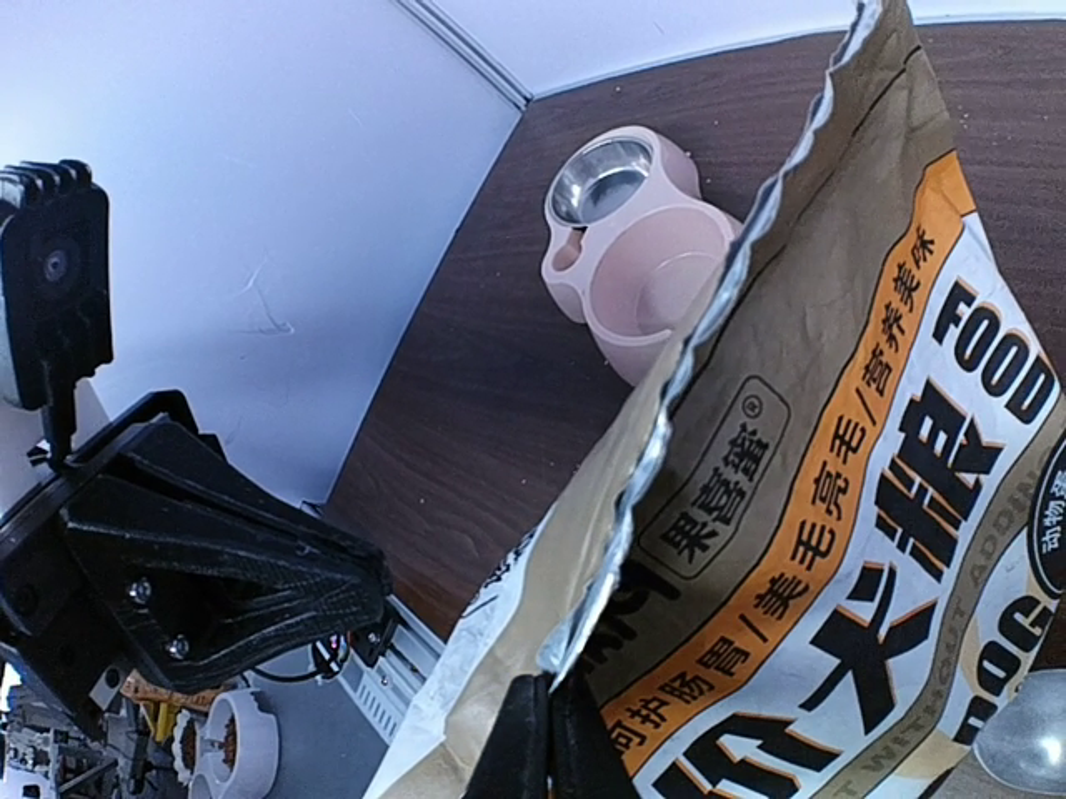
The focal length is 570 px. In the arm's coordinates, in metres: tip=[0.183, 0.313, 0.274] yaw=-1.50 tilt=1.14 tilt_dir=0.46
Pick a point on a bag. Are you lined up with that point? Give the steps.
Bag: at (797, 581)
Spot straight below the gripper: (614, 699)
Gap right in the picture: about 0.039 m
Gap up in the picture: about 0.019 m
Picture right, in the arm's axes = (cos(yaw), sin(yaw)) = (cos(-1.50), sin(-1.50)) = (0.071, -0.997)
Picture up, in the arm's axes = (-sin(yaw), cos(yaw)) = (0.997, 0.071)
Move = gap right * picture right + gap up * picture up = 0.039 * (0.071, -0.997) + 0.019 * (0.997, 0.071) = (0.022, -0.038) m
Target = tip + move = (0.183, 0.313) + (0.022, -0.038) = (0.205, 0.275) m
Distance to move = sqrt(0.022^2 + (-0.038)^2) = 0.044 m
Lined up (within 0.02 m)? 0.044 >= 0.02, so no
